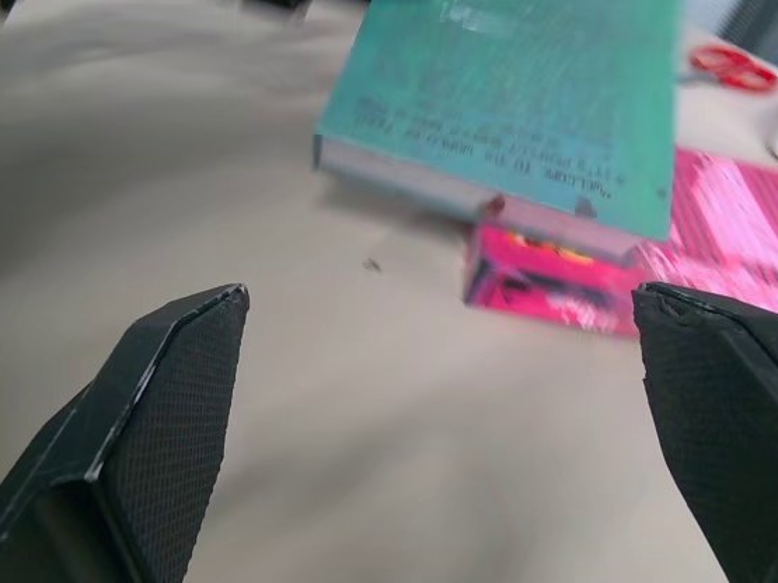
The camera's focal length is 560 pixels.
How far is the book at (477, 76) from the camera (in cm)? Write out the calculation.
True size ≈ 15.9 cm
Endpoints: (345, 70), (673, 86)
Size in pixels = √((673 - 345)² + (86 - 70)²) = 328 px
Distance from the camera = focal length × true size / size in pixels = 560 × 15.9 / 328 = 27.1 cm
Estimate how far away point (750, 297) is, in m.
0.25
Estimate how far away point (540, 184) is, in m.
0.23
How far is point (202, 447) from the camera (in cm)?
7.9
